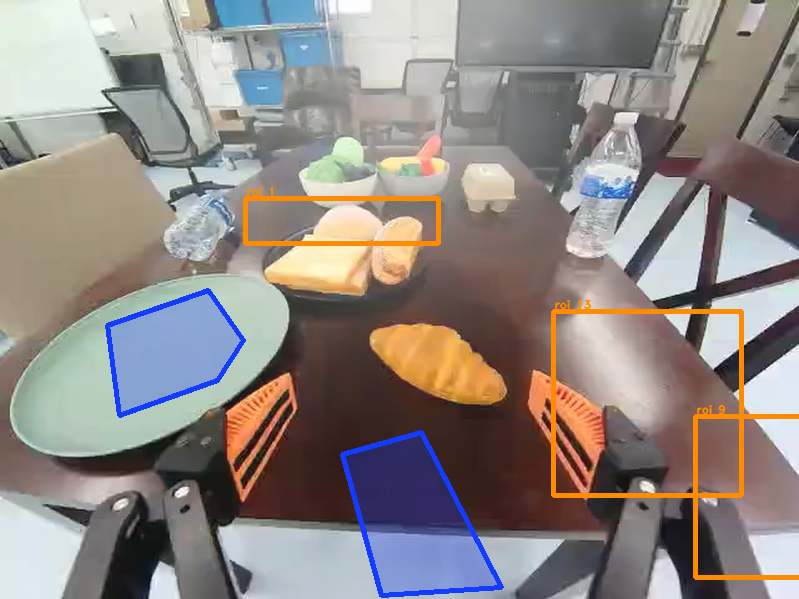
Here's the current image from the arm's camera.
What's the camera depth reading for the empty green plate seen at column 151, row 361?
Approx. 0.31 m
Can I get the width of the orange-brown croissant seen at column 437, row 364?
Approx. 0.06 m
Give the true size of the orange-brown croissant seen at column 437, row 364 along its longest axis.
Approx. 0.14 m
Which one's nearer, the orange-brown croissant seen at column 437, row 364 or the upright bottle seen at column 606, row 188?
The orange-brown croissant
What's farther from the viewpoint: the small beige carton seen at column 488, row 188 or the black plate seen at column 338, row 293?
The small beige carton
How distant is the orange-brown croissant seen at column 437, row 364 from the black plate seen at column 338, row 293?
Approx. 0.18 m
